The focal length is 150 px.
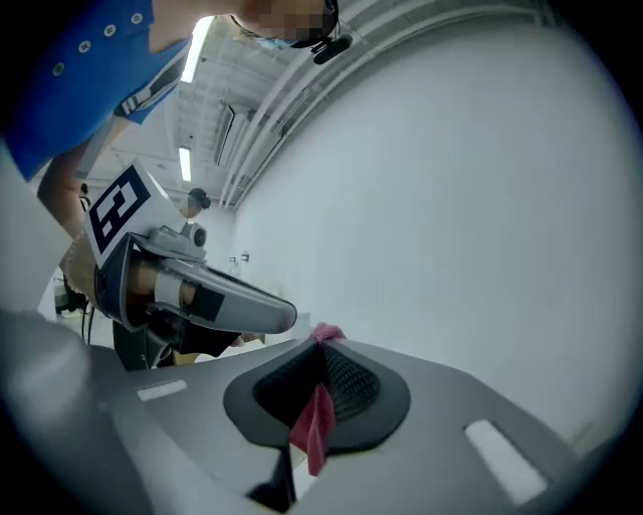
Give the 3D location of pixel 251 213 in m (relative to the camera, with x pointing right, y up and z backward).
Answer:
(-1.176, 0.824, -2.419)

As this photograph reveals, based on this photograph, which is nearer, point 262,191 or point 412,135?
point 412,135

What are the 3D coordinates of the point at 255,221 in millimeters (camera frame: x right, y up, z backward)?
(-981, 607, -2172)

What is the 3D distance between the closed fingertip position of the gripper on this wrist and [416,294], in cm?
58.5

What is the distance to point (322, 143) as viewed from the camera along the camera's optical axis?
1118 mm

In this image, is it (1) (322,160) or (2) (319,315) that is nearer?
(2) (319,315)

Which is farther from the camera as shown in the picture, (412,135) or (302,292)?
(302,292)

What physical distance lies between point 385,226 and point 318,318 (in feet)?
2.161

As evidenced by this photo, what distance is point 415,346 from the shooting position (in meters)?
0.504

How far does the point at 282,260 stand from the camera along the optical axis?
1.364 m

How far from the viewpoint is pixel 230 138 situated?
164.4 cm

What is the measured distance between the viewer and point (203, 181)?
9.445 ft

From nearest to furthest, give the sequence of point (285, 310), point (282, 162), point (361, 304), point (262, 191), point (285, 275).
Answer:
point (285, 310) → point (361, 304) → point (285, 275) → point (282, 162) → point (262, 191)

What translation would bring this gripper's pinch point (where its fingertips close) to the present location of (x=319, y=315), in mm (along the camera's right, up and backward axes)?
(7, -284, -812)

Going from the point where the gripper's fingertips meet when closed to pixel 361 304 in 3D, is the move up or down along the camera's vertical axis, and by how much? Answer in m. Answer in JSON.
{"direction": "down", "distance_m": 0.157}

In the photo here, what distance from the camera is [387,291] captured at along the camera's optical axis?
62.6 cm

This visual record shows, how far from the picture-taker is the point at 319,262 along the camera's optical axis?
97.8cm

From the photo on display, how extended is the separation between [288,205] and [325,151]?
1.952ft

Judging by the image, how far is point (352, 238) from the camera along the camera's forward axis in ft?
2.633

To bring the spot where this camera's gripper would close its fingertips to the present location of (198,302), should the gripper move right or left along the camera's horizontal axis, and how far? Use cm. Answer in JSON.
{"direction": "left", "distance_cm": 7.5}

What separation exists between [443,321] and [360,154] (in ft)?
3.177

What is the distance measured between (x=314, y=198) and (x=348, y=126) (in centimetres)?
61.9

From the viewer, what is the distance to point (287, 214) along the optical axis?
1.397m

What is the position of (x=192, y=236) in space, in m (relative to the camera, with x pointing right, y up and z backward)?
(-0.120, 0.023, -0.117)

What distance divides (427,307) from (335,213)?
709 millimetres

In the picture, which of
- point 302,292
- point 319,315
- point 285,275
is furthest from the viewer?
point 285,275

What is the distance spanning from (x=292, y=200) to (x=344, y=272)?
0.919m
